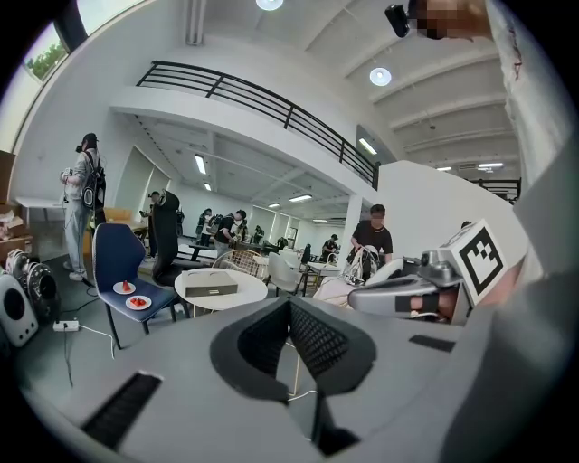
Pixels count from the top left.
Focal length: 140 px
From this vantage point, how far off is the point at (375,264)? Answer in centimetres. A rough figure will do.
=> 135 centimetres
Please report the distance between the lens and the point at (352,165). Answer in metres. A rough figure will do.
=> 3.14 metres
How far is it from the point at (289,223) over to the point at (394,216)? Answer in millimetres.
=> 3930 millimetres
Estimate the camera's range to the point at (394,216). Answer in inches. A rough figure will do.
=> 119 inches
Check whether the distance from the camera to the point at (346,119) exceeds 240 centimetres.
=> yes
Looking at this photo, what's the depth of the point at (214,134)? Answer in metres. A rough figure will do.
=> 2.01 metres
